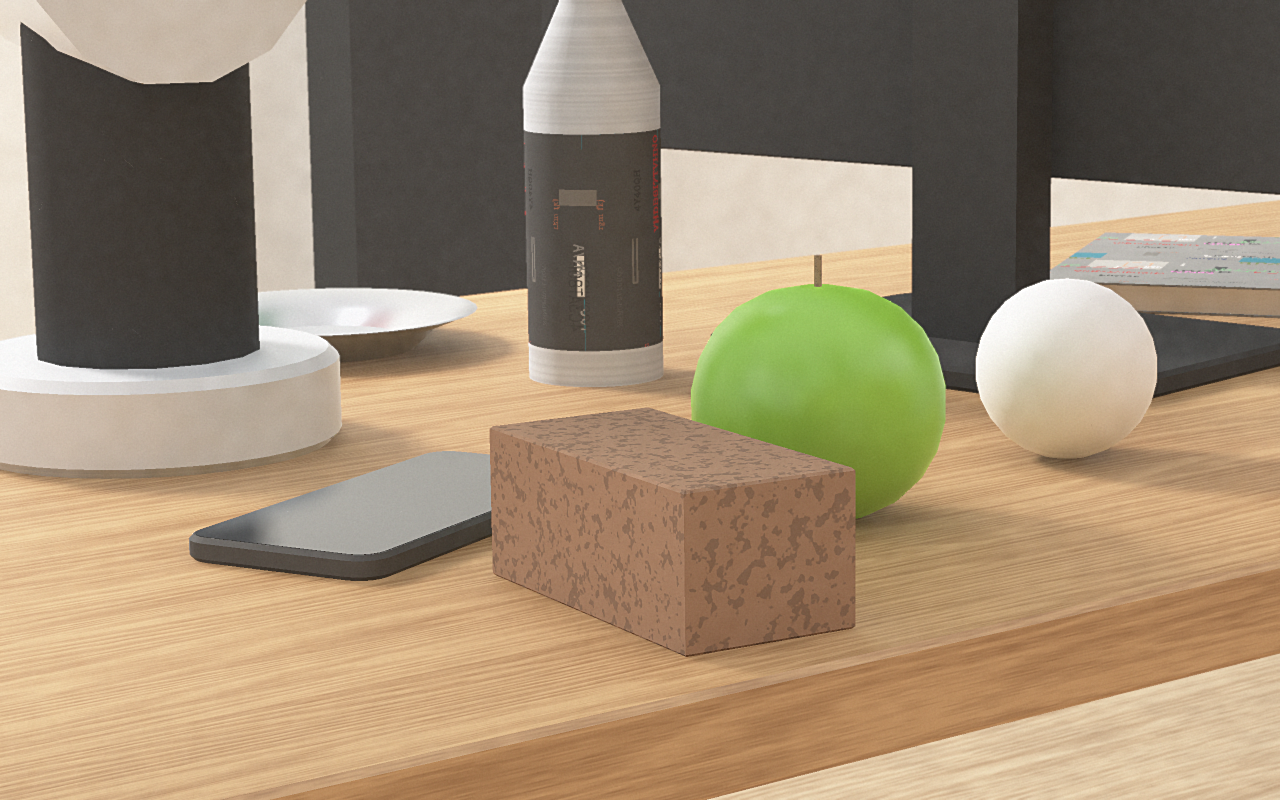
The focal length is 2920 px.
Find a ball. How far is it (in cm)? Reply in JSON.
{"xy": [1066, 368], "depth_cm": 101.7}
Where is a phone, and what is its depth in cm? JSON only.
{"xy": [362, 522], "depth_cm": 92.7}
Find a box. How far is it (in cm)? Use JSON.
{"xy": [674, 528], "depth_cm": 79.2}
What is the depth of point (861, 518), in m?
0.960
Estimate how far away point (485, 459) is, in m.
1.023
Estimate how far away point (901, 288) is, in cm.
147.6
